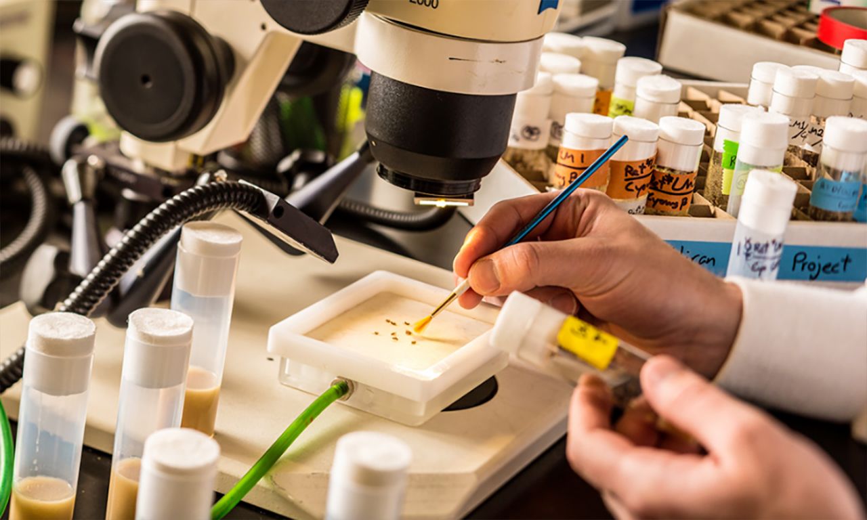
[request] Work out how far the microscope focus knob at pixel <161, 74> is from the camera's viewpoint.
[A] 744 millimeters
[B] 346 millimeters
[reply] [A]
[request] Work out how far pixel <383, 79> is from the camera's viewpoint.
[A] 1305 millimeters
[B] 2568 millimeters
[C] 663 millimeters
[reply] [C]
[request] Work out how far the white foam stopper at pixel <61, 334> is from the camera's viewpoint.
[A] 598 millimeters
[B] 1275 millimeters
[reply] [A]
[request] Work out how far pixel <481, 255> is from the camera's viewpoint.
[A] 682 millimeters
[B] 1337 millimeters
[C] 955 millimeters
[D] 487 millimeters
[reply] [A]
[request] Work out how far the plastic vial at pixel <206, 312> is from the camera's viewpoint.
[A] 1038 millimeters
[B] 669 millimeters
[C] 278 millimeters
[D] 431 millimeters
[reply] [B]
